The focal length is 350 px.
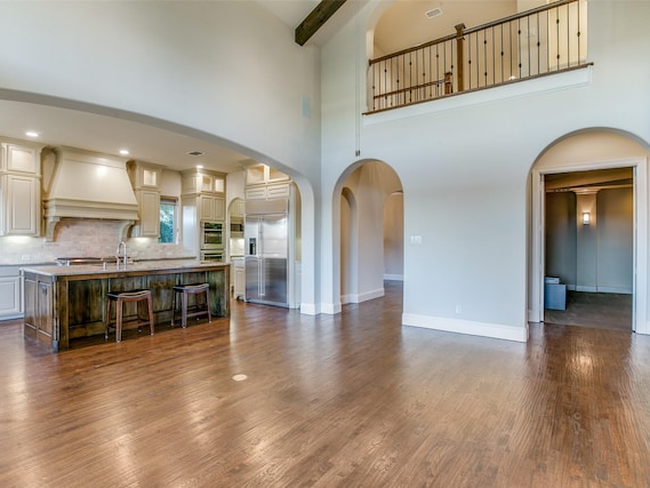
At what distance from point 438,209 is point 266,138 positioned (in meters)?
2.81

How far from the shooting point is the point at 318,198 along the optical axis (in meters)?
6.39

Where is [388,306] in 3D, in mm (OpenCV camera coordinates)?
(1273, 1261, 7151)

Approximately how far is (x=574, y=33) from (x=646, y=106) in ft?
6.80

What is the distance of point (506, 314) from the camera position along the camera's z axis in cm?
494

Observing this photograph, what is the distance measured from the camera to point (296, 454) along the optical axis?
2209 millimetres

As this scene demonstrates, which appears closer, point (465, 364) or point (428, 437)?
point (428, 437)

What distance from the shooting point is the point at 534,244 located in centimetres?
587

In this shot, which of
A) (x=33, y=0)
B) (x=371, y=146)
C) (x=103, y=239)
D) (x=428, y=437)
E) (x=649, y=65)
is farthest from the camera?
(x=103, y=239)

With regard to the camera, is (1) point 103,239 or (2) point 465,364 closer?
(2) point 465,364

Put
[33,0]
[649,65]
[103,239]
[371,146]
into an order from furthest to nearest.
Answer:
[103,239], [371,146], [649,65], [33,0]

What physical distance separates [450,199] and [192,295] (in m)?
4.54

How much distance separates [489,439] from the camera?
242 cm

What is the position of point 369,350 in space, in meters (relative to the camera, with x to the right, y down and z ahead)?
(0.54, 1.31, 4.37)

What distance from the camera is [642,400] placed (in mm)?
3048

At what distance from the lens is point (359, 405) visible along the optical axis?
290cm

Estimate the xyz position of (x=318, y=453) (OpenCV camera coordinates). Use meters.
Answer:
(-0.05, 1.32, 2.22)

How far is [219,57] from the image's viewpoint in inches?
181

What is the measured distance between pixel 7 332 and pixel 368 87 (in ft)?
22.5

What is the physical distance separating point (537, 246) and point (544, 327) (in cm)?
128

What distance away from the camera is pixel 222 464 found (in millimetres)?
2082

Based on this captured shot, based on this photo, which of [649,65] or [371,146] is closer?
[649,65]

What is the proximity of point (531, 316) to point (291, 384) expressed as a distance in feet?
15.0
